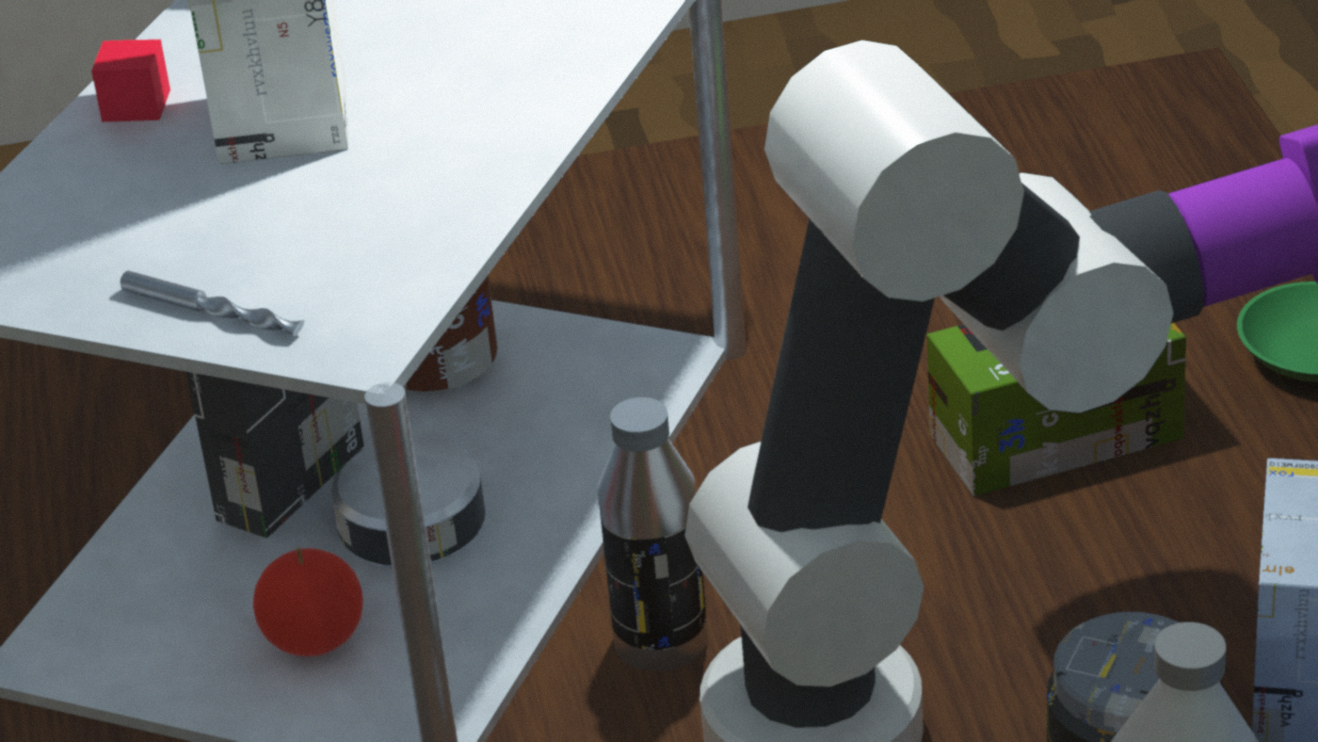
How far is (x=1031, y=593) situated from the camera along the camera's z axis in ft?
5.63

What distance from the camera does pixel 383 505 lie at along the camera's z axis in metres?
1.50

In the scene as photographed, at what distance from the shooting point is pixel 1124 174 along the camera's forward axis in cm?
205.3

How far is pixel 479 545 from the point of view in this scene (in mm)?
1774

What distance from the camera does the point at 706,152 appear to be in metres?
1.83

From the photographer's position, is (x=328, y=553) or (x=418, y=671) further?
(x=328, y=553)

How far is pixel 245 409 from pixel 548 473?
190 millimetres

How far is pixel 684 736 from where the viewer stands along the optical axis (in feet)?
5.39

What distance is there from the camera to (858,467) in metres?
1.50

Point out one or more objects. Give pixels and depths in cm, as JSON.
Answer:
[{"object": "bottle", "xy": [650, 542], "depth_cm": 163.5}]

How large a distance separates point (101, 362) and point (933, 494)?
543 mm

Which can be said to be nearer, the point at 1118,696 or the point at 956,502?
the point at 1118,696

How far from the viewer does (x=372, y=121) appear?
166.9 centimetres

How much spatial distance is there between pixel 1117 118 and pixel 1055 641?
541 mm

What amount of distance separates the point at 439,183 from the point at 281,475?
0.26 m

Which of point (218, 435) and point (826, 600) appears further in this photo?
point (218, 435)

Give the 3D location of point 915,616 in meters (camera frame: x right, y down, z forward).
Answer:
(0.128, 0.122, 1.554)

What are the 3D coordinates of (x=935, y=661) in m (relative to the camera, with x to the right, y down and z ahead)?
(0.148, 0.156, 1.677)
